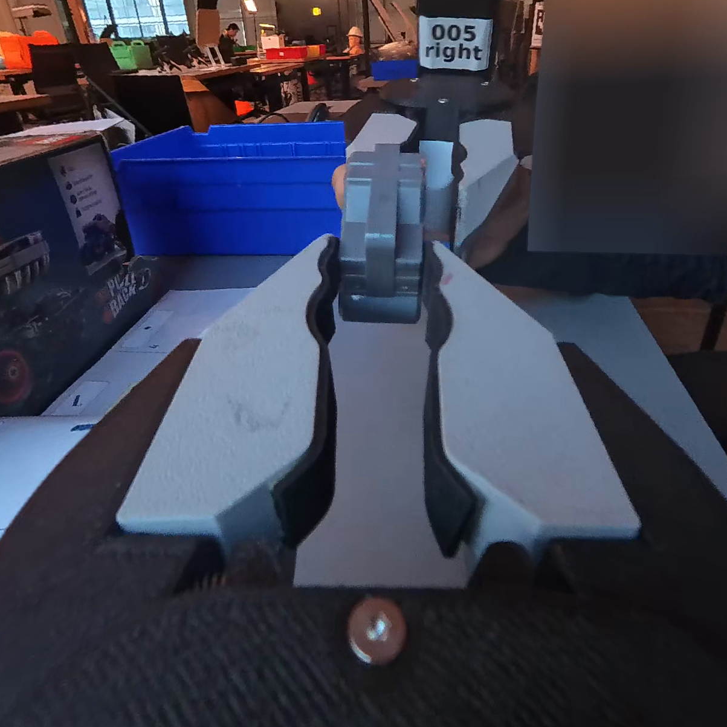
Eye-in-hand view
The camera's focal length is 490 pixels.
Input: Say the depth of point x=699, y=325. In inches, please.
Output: Around 63.5 inches
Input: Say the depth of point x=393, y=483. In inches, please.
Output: Around 9.7 inches
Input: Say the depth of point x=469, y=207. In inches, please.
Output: Around 6.7 inches
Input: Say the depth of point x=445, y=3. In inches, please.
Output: Around 8.8 inches
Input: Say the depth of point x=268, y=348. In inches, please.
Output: Around 3.7 inches
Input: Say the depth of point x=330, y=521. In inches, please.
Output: Around 9.2 inches
